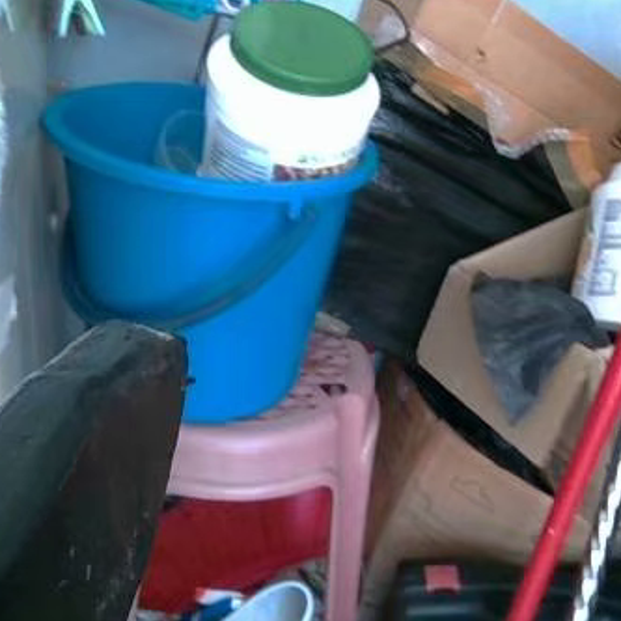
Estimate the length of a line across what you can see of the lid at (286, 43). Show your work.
Actual size ≈ 10.9 cm
Edge pixels: (233, 28), (369, 67)
Size in pixels = √((369 - 233)² + (67 - 28)²) = 141 px
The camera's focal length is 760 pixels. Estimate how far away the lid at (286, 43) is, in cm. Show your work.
Distance from the camera = focal length × actual size / size in pixels = 760 × 10.9 / 141 = 58.8 cm
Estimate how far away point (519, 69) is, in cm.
86.1
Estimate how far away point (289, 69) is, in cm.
57.2
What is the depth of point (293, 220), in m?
0.598
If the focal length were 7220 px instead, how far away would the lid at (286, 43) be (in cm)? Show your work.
Distance from the camera = focal length × actual size / size in pixels = 7220 × 10.9 / 141 = 558.1 cm
